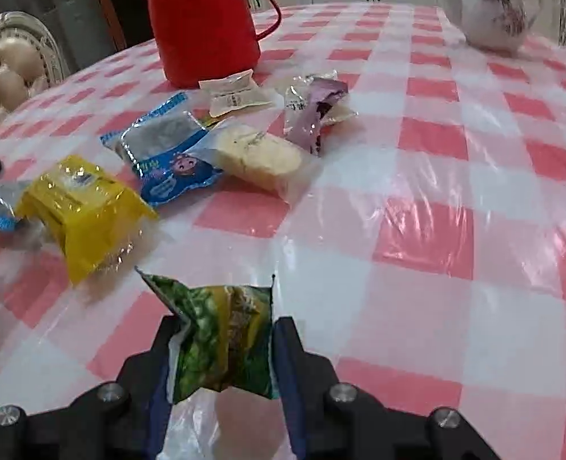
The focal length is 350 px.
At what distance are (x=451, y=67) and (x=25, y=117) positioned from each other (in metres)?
0.73

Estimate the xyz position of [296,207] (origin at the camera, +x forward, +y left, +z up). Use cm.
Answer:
(21.6, -0.9, 1.4)

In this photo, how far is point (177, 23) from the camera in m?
0.36

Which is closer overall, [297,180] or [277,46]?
[297,180]

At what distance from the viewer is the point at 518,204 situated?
0.19 m

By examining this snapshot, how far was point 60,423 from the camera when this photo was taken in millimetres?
62

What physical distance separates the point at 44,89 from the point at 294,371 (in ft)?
3.95

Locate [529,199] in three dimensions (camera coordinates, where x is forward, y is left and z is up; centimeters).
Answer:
(19.4, -16.8, 2.1)

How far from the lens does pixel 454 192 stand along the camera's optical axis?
0.21 meters

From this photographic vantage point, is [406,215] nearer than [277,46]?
Yes

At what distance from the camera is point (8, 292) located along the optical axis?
0.19 meters

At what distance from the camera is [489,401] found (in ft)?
0.38

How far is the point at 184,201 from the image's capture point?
0.783 feet

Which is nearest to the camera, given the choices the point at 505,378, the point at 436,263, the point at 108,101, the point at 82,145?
the point at 505,378

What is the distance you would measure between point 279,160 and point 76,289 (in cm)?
15.4

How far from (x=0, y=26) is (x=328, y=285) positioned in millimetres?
1282

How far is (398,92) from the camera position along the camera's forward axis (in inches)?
12.88

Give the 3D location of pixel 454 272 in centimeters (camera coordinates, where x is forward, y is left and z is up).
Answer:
(16.5, -8.9, -2.1)

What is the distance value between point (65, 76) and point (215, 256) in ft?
3.81

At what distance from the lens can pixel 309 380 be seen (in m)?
0.09

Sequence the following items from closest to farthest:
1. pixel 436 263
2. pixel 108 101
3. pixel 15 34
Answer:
pixel 436 263, pixel 108 101, pixel 15 34

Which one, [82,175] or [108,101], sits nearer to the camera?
[82,175]

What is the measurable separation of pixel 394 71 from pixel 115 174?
32.7 centimetres
